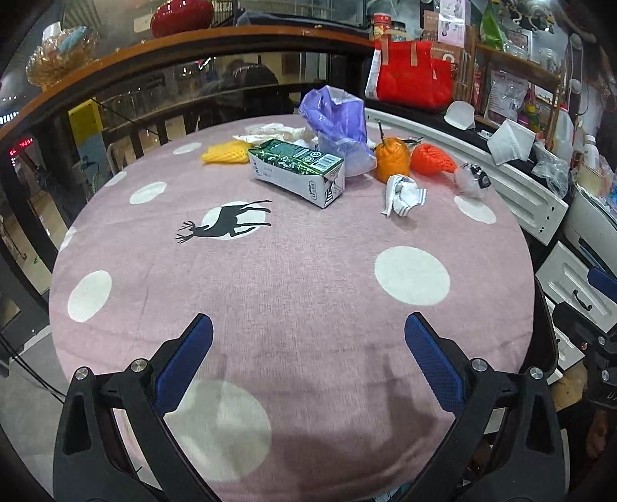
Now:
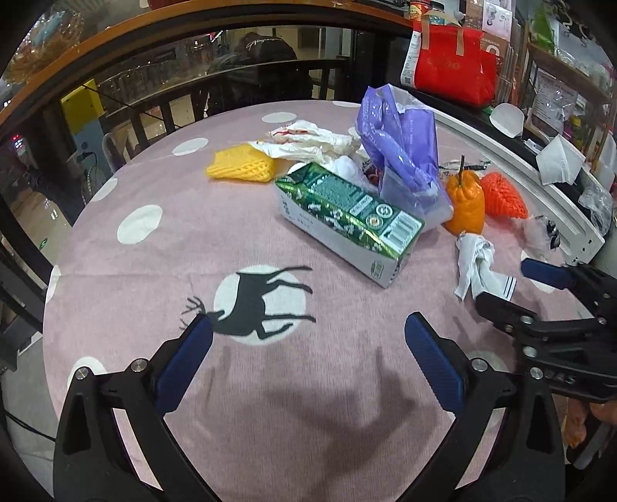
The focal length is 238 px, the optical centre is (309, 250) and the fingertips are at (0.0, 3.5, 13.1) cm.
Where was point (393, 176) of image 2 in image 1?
[322, 135]
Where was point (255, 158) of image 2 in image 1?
[237, 146]
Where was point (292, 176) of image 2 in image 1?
[259, 146]
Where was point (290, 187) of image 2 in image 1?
[257, 151]
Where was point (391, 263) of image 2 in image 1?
[318, 179]
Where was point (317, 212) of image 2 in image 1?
[273, 161]
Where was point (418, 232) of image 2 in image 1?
[338, 163]
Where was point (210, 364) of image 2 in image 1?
[194, 253]
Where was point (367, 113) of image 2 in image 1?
[305, 102]
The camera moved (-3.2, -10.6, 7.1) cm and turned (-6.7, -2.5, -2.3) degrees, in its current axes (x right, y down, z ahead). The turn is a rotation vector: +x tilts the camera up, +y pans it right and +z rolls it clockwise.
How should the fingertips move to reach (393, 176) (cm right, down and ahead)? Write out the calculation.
Match in image 1: (322, 135)
Lens distortion: too large to triangulate
Depth ≈ 16.5 cm
Right of the camera ≈ 6.3 cm
Down from the camera ≈ -5.5 cm
From the fingertips = (right, down, depth) - fingertips = (6.3, -5.5, 16.5) - (0.0, 3.5, 13.1) = (6.3, -9.0, 3.4) cm
Between the fingers? no
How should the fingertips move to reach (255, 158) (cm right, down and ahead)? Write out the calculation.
Match in image 1: (237, 146)
Lens distortion: too large to triangulate
Depth ≈ 26.9 cm
Right of the camera ≈ -6.6 cm
Down from the camera ≈ -11.2 cm
From the fingertips = (right, down, depth) - fingertips = (-6.6, -11.2, 26.9) - (0.0, 3.5, 13.1) = (-6.6, -14.7, 13.8) cm
Between the fingers? no
